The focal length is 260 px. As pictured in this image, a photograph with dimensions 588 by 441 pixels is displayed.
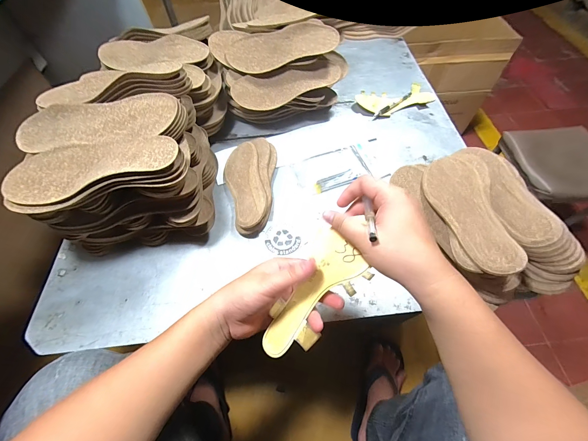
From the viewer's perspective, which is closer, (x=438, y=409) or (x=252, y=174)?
(x=438, y=409)

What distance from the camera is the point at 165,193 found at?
0.396m

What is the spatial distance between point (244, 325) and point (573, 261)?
1.445 feet

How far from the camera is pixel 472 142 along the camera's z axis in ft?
4.095

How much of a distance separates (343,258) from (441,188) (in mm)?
241

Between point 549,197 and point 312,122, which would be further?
point 549,197

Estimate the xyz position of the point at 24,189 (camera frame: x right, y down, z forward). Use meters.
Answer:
(-0.380, -0.043, 0.373)

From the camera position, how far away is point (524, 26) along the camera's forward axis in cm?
175.3

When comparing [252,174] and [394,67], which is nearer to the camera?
[252,174]

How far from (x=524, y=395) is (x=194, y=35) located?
2.615ft

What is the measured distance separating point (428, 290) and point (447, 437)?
0.626 ft

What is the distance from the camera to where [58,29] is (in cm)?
102.6

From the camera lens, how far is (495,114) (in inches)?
52.52

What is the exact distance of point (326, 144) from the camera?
0.629 metres

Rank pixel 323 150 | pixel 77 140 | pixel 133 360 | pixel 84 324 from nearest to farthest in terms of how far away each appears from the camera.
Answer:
1. pixel 133 360
2. pixel 77 140
3. pixel 84 324
4. pixel 323 150

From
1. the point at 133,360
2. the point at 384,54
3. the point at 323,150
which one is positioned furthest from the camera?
the point at 384,54

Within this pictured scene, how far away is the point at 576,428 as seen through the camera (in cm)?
20.4

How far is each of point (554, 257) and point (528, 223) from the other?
0.054 metres

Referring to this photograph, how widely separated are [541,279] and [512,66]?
1.918 meters

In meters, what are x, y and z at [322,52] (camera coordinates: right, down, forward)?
(0.061, -0.359, 0.563)

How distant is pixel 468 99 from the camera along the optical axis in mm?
1058

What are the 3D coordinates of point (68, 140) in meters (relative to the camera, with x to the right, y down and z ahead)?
(-0.342, -0.122, 0.401)

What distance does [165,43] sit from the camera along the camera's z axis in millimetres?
567
